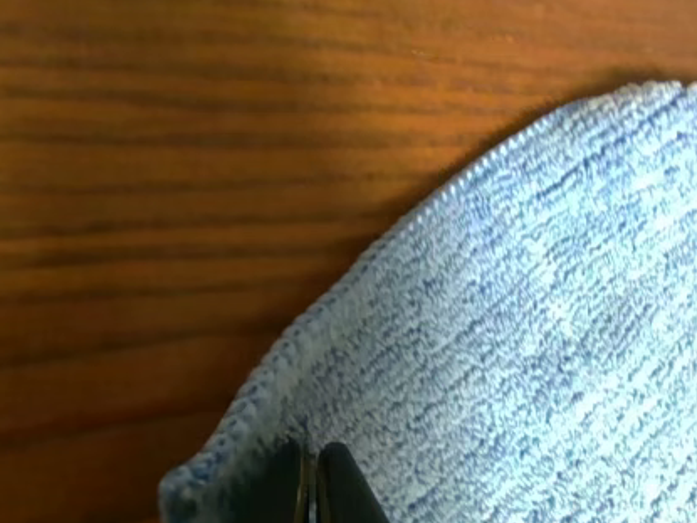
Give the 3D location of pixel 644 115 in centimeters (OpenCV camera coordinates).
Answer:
(7.8, -3.9, 15.1)

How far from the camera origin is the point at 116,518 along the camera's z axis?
0.082m

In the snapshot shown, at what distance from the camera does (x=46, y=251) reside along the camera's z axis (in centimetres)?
8.0

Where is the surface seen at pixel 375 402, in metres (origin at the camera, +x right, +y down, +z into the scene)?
(0.005, 0.028, 0.107)

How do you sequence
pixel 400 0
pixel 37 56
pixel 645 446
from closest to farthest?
pixel 37 56 → pixel 400 0 → pixel 645 446

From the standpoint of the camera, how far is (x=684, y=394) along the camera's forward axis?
15.4cm

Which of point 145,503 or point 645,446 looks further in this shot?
point 645,446

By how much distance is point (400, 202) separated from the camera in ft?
0.371

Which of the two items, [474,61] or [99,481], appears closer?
[99,481]

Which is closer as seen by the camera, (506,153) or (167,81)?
(167,81)

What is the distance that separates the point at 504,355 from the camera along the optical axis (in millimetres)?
124

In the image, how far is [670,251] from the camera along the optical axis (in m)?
0.154

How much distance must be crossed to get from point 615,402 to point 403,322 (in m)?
0.067

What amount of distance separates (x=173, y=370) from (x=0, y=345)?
0.085 ft

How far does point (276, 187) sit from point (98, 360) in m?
0.043

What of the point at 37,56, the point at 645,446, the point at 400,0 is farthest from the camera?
the point at 645,446

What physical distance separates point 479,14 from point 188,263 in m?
0.087

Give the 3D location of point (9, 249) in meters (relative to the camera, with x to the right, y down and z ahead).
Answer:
(-0.050, -0.002, 0.077)

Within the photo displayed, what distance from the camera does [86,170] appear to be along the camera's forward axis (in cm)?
8.3

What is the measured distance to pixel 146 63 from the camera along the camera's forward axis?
0.292ft

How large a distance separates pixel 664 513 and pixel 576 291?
0.066 m

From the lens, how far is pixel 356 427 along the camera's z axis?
0.105m

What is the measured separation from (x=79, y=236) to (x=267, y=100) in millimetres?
41
